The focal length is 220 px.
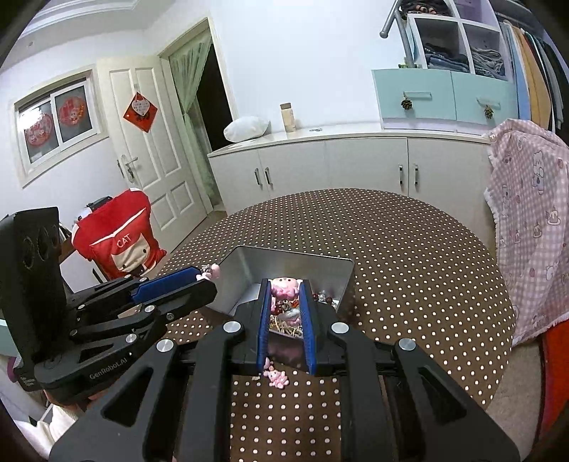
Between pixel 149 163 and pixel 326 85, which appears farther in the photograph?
pixel 149 163

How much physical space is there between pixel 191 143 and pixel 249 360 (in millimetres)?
2450

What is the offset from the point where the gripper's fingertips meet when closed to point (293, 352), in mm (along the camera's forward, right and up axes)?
(25, 6, -58)

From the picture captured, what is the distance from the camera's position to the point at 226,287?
24.6cm

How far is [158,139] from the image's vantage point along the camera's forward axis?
1.668 meters

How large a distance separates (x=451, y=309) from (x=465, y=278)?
2.18 inches

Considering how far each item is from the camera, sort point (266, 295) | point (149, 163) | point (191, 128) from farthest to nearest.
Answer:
point (191, 128), point (149, 163), point (266, 295)

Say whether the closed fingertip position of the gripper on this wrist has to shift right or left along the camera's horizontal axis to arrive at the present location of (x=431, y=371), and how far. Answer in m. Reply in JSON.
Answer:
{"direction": "right", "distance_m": 0.046}

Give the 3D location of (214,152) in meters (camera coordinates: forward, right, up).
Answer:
(1.273, -0.434, 0.503)

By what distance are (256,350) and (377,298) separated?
0.197 m

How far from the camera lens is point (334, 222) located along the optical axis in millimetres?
384

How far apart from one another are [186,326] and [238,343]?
0.221 meters

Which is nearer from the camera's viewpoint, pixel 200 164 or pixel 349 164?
pixel 349 164

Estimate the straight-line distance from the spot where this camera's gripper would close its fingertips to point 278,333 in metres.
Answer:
0.039

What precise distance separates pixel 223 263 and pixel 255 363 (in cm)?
18.6

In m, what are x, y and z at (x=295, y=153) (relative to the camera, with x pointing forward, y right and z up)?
(1.016, 0.055, 0.379)

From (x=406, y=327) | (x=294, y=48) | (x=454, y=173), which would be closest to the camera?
(x=406, y=327)

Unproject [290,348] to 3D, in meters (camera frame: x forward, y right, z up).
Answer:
(0.153, 0.005, -0.090)

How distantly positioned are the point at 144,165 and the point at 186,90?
90.6cm

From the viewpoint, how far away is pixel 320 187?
1.050 meters

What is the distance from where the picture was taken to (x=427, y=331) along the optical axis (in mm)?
169

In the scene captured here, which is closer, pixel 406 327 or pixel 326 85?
pixel 406 327

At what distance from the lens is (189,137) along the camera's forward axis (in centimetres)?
204.9

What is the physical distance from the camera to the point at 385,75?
0.690 m

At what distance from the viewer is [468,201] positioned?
28.08 inches

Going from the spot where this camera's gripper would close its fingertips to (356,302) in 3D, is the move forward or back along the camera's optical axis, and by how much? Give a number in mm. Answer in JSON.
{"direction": "forward", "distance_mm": 100}

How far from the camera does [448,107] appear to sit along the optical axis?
0.631 metres
